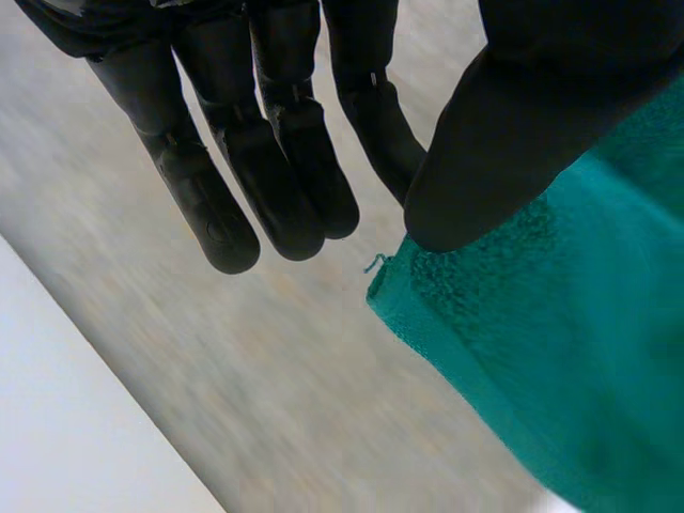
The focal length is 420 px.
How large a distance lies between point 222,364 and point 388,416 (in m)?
0.241

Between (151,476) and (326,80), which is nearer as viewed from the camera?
(151,476)

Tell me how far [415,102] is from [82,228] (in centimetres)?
54.8

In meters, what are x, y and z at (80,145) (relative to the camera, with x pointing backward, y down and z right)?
(-0.674, -0.185, -0.425)

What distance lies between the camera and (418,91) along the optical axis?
62.9cm

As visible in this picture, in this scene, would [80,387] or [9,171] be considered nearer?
[80,387]

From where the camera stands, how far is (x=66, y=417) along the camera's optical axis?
505mm

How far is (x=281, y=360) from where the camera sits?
0.586 m

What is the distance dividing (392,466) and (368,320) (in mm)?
193

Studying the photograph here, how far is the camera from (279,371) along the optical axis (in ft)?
1.917

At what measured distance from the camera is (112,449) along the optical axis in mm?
499

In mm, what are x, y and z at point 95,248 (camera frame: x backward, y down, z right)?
(-644, -18, -382)

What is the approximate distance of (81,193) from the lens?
26.01 inches

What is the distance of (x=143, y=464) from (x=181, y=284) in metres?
0.241

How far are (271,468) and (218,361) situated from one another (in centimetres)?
16.3

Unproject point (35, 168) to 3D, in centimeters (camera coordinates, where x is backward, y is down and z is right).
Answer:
(-67.4, -14.9, -49.8)

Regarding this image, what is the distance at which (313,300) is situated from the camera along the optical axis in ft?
1.951

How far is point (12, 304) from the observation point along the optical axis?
0.577 metres

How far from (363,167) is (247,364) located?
13.01 inches

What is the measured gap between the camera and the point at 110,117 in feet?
2.217
